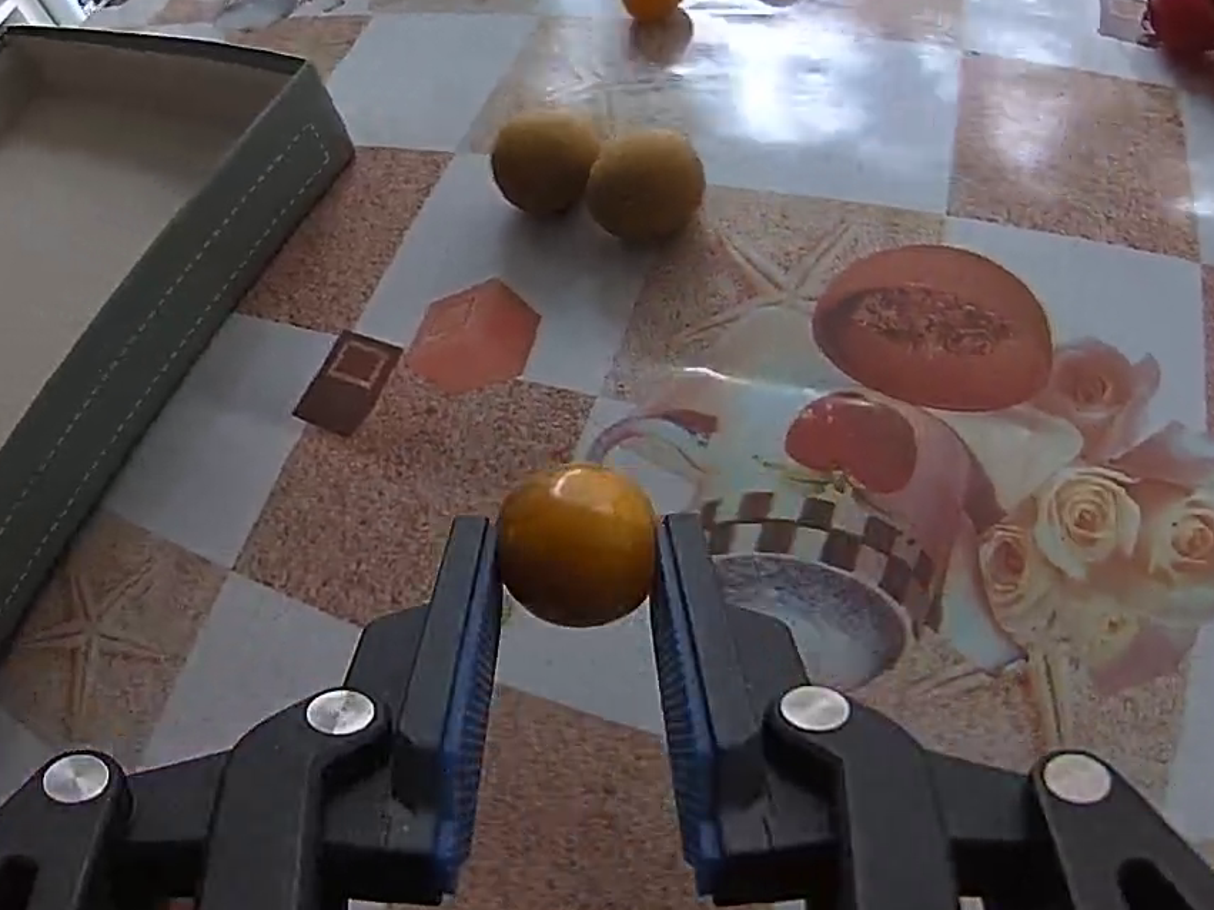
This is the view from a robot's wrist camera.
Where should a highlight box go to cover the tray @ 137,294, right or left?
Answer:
left
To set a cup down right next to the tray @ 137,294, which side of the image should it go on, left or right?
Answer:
left
